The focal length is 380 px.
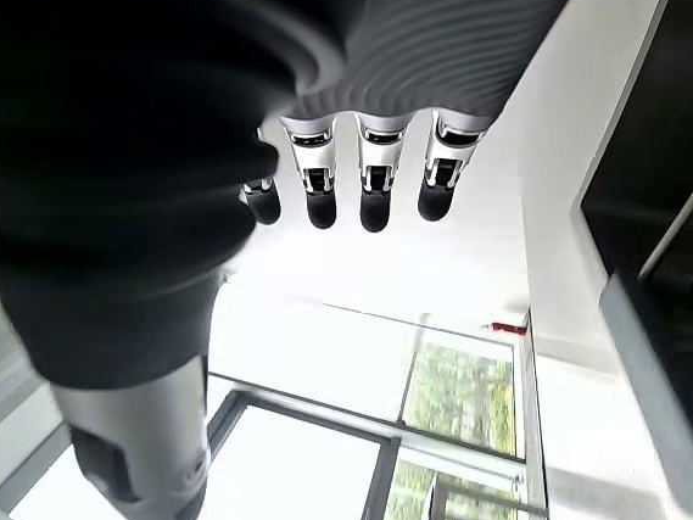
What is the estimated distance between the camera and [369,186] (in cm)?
17.8

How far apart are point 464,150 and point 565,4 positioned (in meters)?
0.076

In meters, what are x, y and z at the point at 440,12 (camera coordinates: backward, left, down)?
(-0.065, -0.015, -0.041)

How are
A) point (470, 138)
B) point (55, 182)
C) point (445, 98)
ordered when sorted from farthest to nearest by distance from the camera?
1. point (470, 138)
2. point (445, 98)
3. point (55, 182)

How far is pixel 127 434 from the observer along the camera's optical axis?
0.059 m

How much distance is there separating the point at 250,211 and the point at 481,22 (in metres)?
0.052

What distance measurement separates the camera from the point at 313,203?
7.12 inches

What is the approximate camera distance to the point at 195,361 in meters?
0.062

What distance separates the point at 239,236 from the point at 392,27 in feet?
0.142

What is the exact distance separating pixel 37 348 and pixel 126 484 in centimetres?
2.7

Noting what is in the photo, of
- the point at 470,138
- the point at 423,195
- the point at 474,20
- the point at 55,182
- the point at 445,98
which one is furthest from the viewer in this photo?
the point at 423,195

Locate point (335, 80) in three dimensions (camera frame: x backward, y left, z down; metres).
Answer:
(-0.074, 0.002, -0.033)

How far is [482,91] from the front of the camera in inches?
3.45

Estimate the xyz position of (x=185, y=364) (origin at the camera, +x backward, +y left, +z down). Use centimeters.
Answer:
(-6.1, 2.6, 1.7)

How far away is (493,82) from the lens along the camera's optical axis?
0.278 ft

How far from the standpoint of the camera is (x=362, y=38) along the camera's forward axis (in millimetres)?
67

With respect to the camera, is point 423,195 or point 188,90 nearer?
point 188,90

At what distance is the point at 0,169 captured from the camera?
1.67 inches

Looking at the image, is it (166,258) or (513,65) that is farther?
(513,65)

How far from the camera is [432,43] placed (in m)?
0.072

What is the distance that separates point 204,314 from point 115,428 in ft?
0.069
